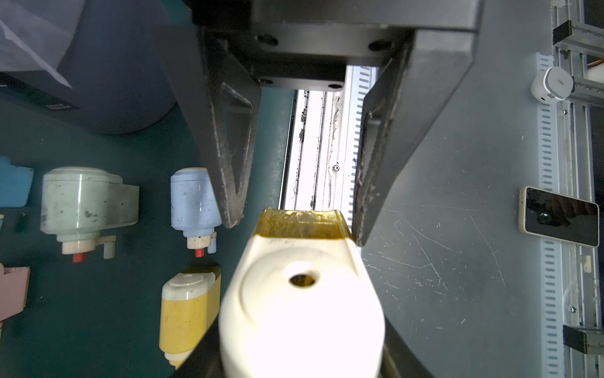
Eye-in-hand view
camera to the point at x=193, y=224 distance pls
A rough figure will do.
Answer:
23 cm
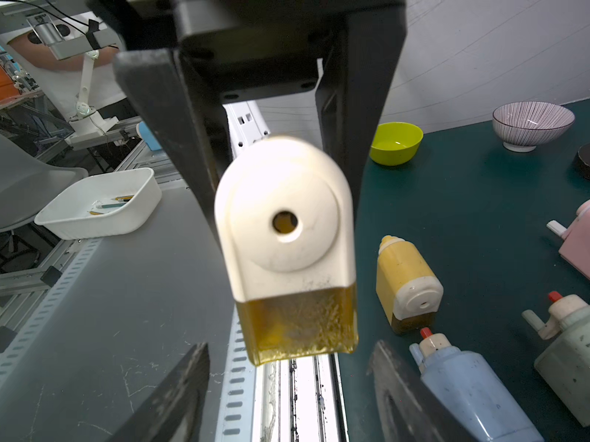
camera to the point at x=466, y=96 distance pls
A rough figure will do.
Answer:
57 cm
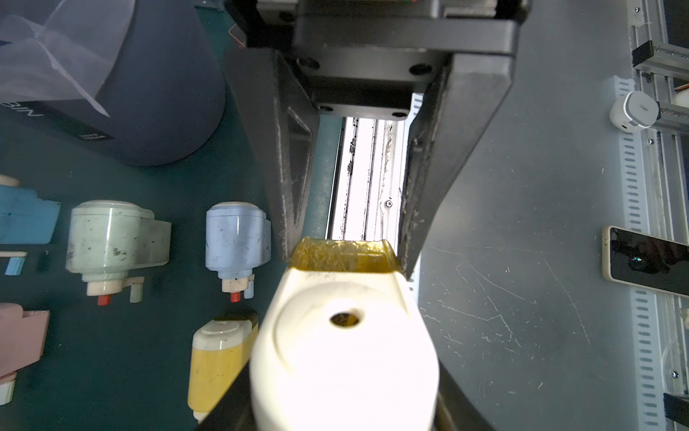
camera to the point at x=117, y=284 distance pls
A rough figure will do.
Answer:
24 cm
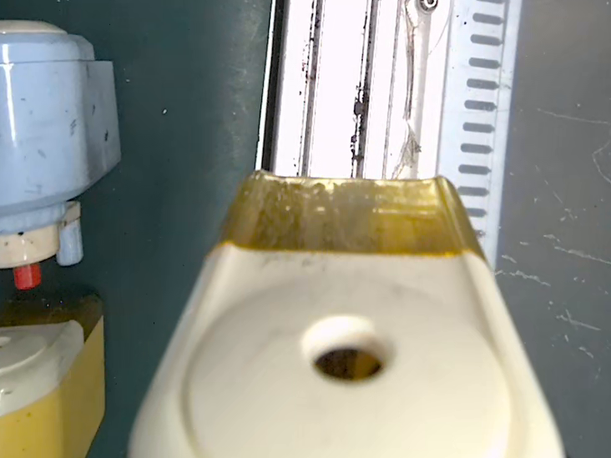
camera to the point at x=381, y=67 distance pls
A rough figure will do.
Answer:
29 cm
